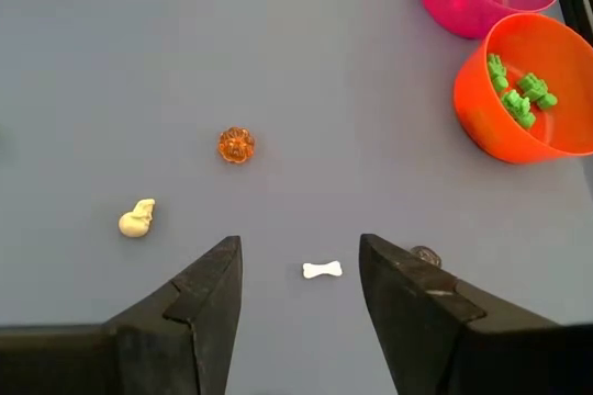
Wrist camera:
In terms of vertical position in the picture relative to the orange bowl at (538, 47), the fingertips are further down.
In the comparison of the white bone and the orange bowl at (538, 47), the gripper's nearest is the white bone.
